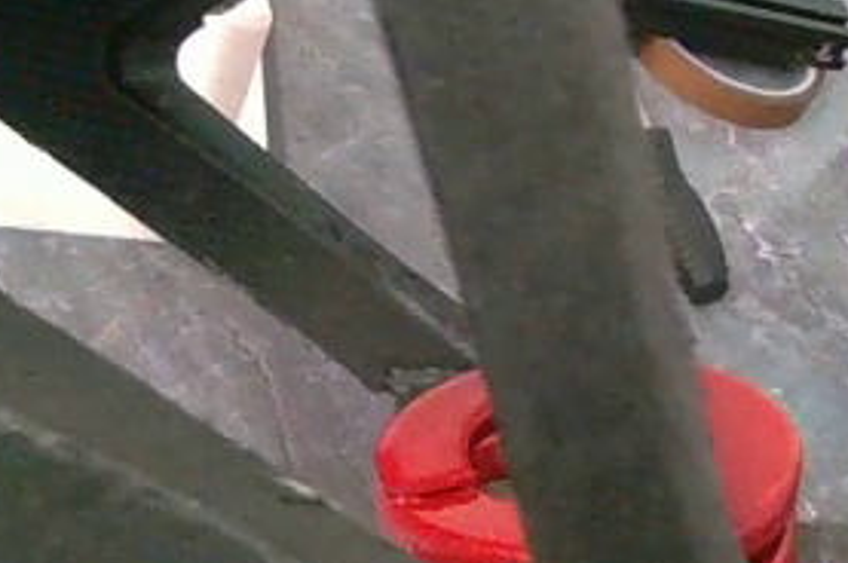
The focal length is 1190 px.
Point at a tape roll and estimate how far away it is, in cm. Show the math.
Location: (760, 99)
Endpoints: (651, 73), (811, 103)
Size in the image = √((811 − 651)² + (103 − 73)²) = 163 px
Physical size ≈ 6.9 cm
Depth = focal length × physical size ÷ size in the image = 1190 × 6.9 ÷ 163 = 50.4 cm
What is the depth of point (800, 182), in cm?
47.9
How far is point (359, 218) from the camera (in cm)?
36.9
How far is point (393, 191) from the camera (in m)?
0.38
